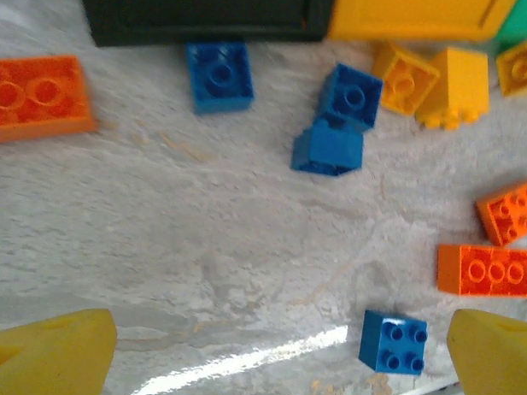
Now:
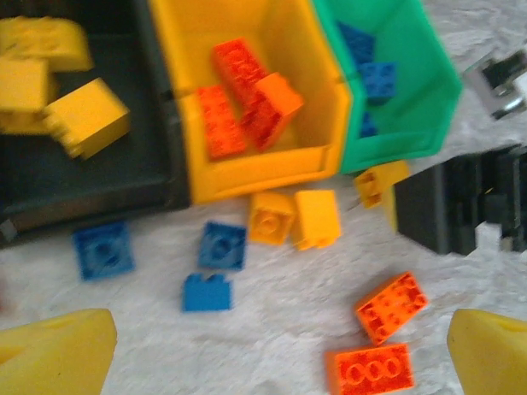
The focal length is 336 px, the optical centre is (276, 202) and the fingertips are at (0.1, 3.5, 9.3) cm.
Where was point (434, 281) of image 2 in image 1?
out of view
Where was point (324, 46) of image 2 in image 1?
out of view
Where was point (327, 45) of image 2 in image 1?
out of view
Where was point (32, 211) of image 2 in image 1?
out of view
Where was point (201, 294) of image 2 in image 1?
[329, 146]
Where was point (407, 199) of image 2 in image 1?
out of view
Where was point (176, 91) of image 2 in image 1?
out of view
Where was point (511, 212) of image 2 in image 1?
out of view
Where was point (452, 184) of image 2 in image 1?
out of view
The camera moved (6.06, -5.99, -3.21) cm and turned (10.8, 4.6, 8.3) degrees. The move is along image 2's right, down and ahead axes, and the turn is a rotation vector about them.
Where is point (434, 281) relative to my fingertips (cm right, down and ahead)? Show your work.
Same point in image 1: out of view, so can't triangulate
Estimated depth ≈ 31.5 cm
Right of the camera = (x − centre x) × depth ÷ focal length = (434 − 276) × 31.5 ÷ 336 = 14.8 cm
Down from the camera = (y − centre y) × depth ÷ focal length = (281 − 202) × 31.5 ÷ 336 = 7.4 cm
From the fingertips = (right, down, depth) − fingertips = (14.8, 7.4, 31.5) − (0.1, 3.5, 9.3) = (14.7, 3.9, 22.2) cm
Between the fingers? no
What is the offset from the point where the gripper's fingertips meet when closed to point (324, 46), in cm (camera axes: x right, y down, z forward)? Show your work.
Same point in image 1: out of view, so can't triangulate
Estimated depth ≈ 25.2 cm
Right of the camera = (x − centre x) × depth ÷ focal length = (324 − 276) × 25.2 ÷ 336 = 3.6 cm
Down from the camera = (y − centre y) × depth ÷ focal length = (46 − 202) × 25.2 ÷ 336 = -11.7 cm
From the fingertips = (right, down, depth) − fingertips = (3.6, -11.7, 25.2) − (0.1, 3.5, 9.3) = (3.5, -15.2, 15.9) cm
Between the fingers? no
